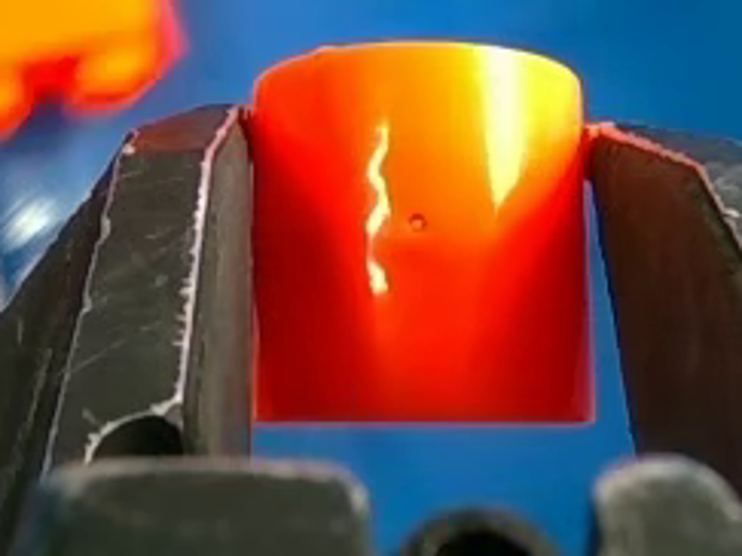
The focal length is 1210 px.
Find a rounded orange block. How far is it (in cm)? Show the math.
Location: (422, 252)
Edge pixels: (412, 43), (424, 418)
Apparent size = sqrt((424 - 412)**2 + (418 - 43)**2) = 375 px
Real size ~ 3.1 cm
Distance from the camera = focal length * real size / apparent size = 1210 * 3.1 / 375 = 10.0 cm
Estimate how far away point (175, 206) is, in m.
0.086
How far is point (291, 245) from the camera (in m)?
0.104
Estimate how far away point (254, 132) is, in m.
0.110
